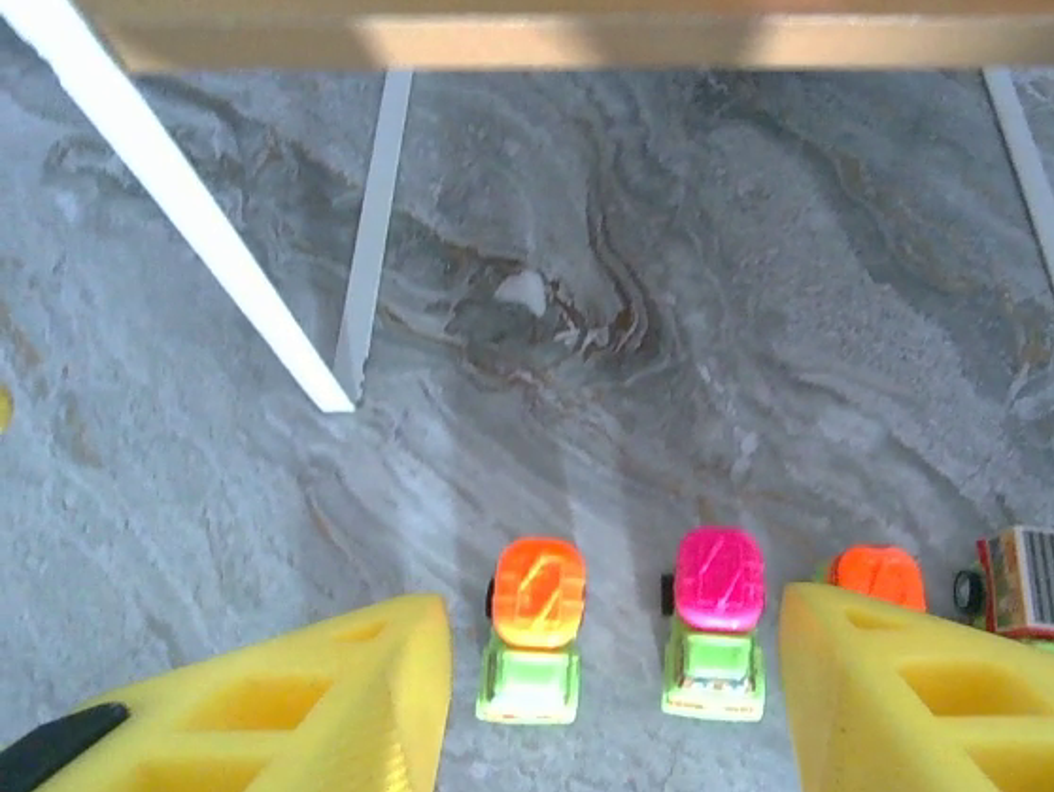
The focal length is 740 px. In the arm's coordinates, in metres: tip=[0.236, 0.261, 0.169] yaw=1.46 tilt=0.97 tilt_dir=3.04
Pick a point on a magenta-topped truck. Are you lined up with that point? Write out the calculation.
Magenta-topped truck: pixel (718, 628)
Where the gripper would land if lowered straight down: (624, 710)
Gap right in the image ≈ 0.027 m
Gap up in the image ≈ 0.018 m
Image right, in the arm's axes = (cos(yaw), sin(yaw)) = (cos(1.46), sin(1.46)) = (0.111, 0.994)
Image up, in the arm's axes = (-sin(yaw), cos(yaw)) = (-0.994, 0.111)
Move = gap right × image right + gap up × image up = 0.027 × (0.111, 0.994) + 0.018 × (-0.994, 0.111) = (-0.015, 0.029) m
Target = tip + move = (0.236, 0.261) + (-0.015, 0.029) = (0.221, 0.290) m
Distance to move = √((-0.015)² + 0.029²) = 0.033 m
Lined up (within 0.02 m)? 0.033 ≥ 0.02, so no
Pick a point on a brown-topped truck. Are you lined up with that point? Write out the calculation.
Brown-topped truck: pixel (1037, 586)
Where the gripper would land if lowered straight down: (624, 710)
Gap right in the image ≈ 0.118 m
Gap up in the image ≈ 0.027 m
Image right, in the arm's axes = (cos(yaw), sin(yaw)) = (cos(1.46), sin(1.46)) = (0.111, 0.994)
Image up, in the arm's axes = (-sin(yaw), cos(yaw)) = (-0.994, 0.111)
Move = gap right × image right + gap up × image up = 0.118 × (0.111, 0.994) + 0.027 × (-0.994, 0.111) = (-0.014, 0.120) m
Target = tip + move = (0.236, 0.261) + (-0.014, 0.120) = (0.222, 0.381) m
Distance to move = √((-0.014)² + 0.120²) = 0.121 m
Lined up (within 0.02 m)? 0.121 ≥ 0.02, so no
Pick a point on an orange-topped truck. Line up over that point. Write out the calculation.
Orange-topped truck: pixel (535, 632)
Where the gripper would land if lowered straight down: (624, 710)
Gap right in the image ≈ -0.024 m
Gap up in the image ≈ 0.017 m
Image right, in the arm's axes = (cos(yaw), sin(yaw)) = (cos(1.46), sin(1.46)) = (0.111, 0.994)
Image up, in the arm's axes = (-sin(yaw), cos(yaw)) = (-0.994, 0.111)
Move = gap right × image right + gap up × image up = -0.024 × (0.111, 0.994) + 0.017 × (-0.994, 0.111) = (-0.020, -0.022) m
Target = tip + move = (0.236, 0.261) + (-0.020, -0.022) = (0.216, 0.239) m
Distance to move = √((-0.020)² + (-0.022)²) = 0.030 m
Lined up before moving (within 0.02 m)? 0.030 ≥ 0.02, so no
